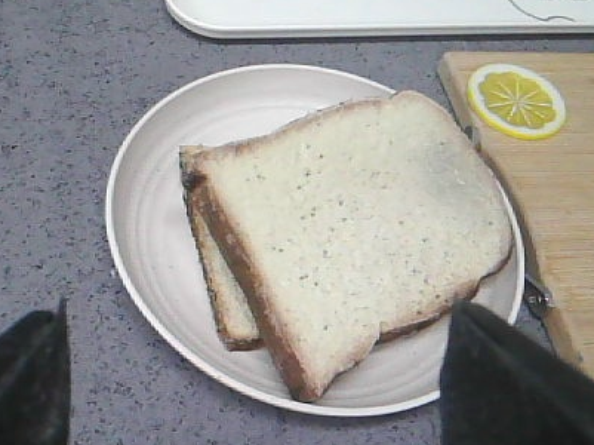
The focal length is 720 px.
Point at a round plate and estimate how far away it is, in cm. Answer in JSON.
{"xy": [233, 104], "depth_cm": 39.6}
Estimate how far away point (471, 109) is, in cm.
42.6
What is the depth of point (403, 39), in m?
0.478
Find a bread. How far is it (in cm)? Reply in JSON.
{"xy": [359, 217], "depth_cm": 32.7}
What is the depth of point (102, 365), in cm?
30.6
